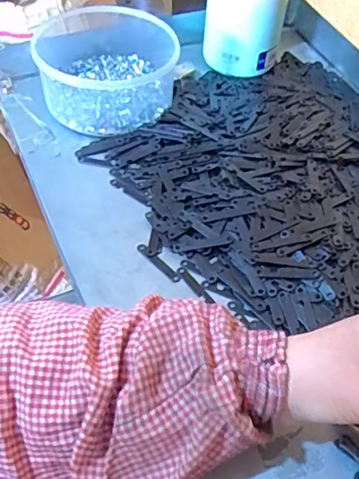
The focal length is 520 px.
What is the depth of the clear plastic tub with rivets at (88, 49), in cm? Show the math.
Opposite edges: (30, 54), (180, 54)
True size ≈ 16.2 cm
Size in pixels = 180 - 30 = 150 px
Distance = focal length × true size / size in pixels = 520 × 16.2 / 150 = 56.2 cm
